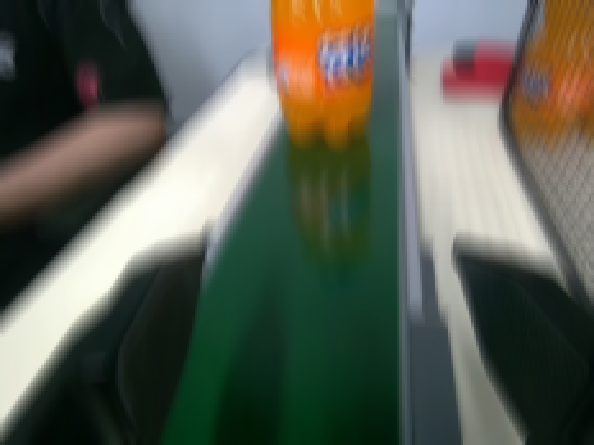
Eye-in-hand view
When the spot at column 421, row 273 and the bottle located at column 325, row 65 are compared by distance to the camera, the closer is the spot at column 421, row 273.
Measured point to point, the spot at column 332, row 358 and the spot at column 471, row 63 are 51.0 cm apart.
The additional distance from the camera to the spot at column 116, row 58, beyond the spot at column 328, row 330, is 39.1 cm.
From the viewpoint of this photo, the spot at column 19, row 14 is 47.7 cm away.
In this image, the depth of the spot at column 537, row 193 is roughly 28.7 cm.
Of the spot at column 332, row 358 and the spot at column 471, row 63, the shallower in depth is the spot at column 332, row 358.
